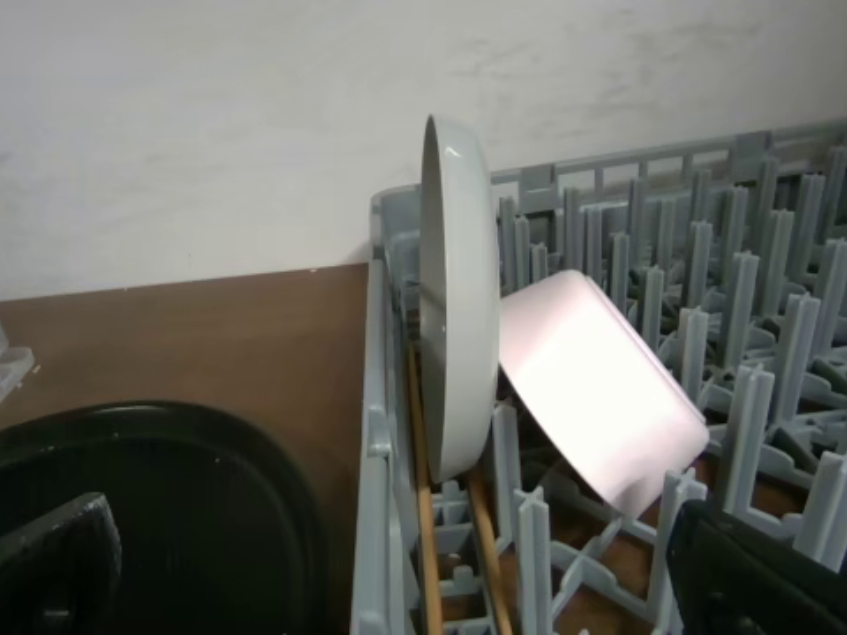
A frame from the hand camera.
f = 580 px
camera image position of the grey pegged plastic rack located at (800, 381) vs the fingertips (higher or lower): higher
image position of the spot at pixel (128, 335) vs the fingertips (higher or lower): higher
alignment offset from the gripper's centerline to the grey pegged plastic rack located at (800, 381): 216 mm to the right / 83 mm down
